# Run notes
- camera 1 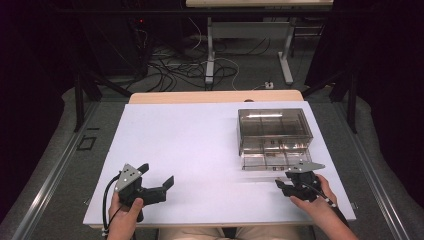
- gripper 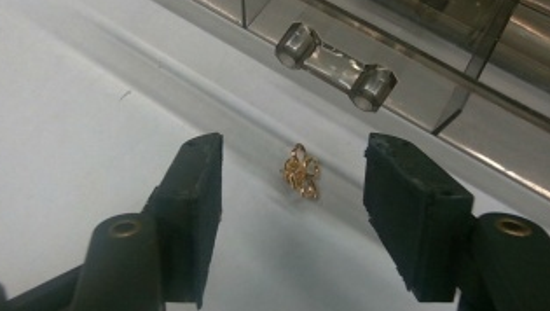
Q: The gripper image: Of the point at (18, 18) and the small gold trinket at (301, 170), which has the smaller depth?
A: small gold trinket at (301, 170)
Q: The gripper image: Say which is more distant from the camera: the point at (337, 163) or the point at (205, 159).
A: point at (337, 163)
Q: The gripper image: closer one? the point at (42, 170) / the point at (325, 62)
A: point at (325, 62)
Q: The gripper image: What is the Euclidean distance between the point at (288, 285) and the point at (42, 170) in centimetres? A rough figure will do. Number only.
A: 10
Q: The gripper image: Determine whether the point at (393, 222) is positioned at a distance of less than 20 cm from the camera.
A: yes
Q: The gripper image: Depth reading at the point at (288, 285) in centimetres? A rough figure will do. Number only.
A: 13
